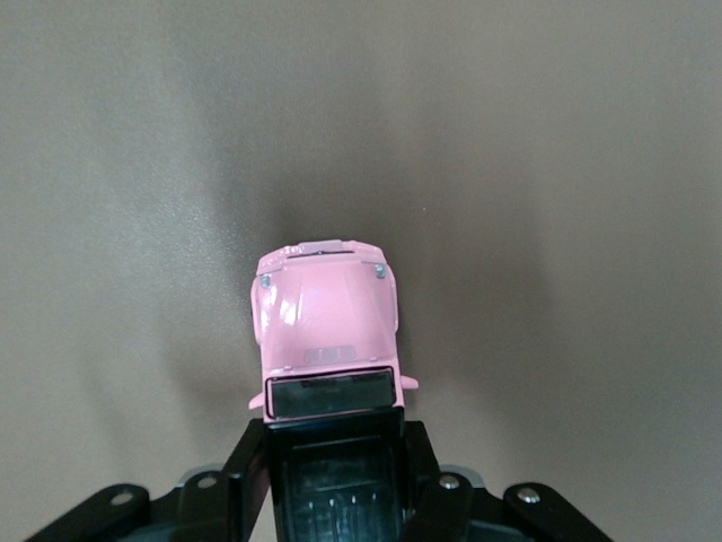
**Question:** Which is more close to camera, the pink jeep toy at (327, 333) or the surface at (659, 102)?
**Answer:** The pink jeep toy at (327, 333) is closer to the camera.

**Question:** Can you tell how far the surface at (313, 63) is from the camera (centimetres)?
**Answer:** Maybe 16.3 centimetres.

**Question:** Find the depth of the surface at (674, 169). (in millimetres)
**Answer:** Looks like 189 millimetres.

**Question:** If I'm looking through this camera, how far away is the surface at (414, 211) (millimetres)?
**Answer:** The surface at (414, 211) sits about 175 millimetres away.

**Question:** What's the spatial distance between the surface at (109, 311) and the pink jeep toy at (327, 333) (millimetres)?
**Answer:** Around 86 millimetres, point to point.

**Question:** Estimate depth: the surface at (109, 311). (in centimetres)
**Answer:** 16.2 centimetres or so.

